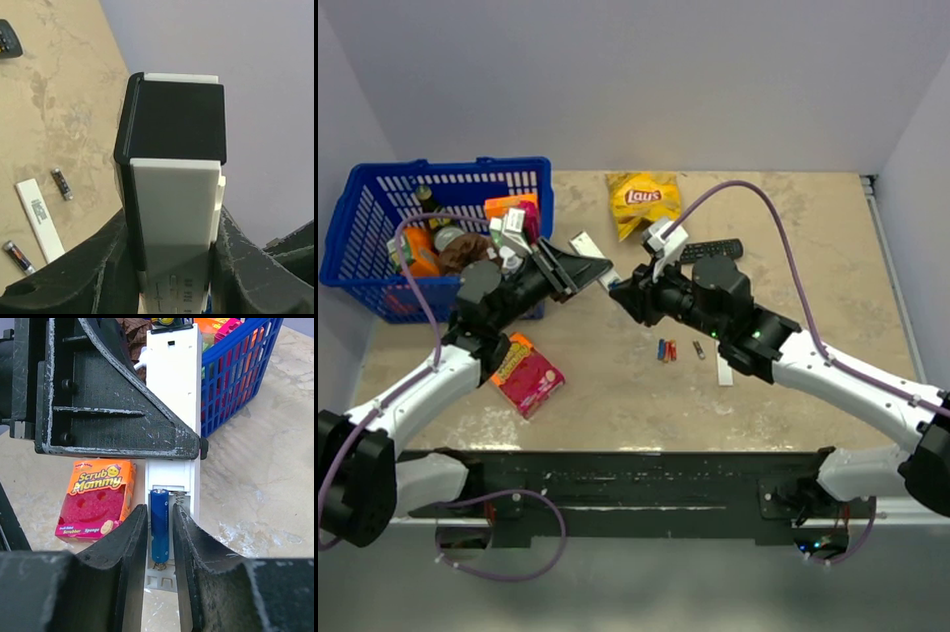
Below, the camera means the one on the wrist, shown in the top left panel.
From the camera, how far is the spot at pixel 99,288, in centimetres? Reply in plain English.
The camera is separated from the spot at pixel 99,288 by 7.8 cm.
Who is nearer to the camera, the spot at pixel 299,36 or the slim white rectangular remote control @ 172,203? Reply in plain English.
Of the slim white rectangular remote control @ 172,203 and the spot at pixel 299,36, the one nearer the lens is the slim white rectangular remote control @ 172,203.
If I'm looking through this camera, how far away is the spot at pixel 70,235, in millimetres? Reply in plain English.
Relative to the camera, the spot at pixel 70,235 sits at a depth of 495 mm.
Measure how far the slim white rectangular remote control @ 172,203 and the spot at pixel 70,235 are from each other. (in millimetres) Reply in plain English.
Straight-line distance, the slim white rectangular remote control @ 172,203 to the spot at pixel 70,235: 427 mm.
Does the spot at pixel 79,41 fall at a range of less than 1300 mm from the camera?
Yes.
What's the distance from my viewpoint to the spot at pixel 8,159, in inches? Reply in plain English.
The spot at pixel 8,159 sits 17.9 in from the camera.
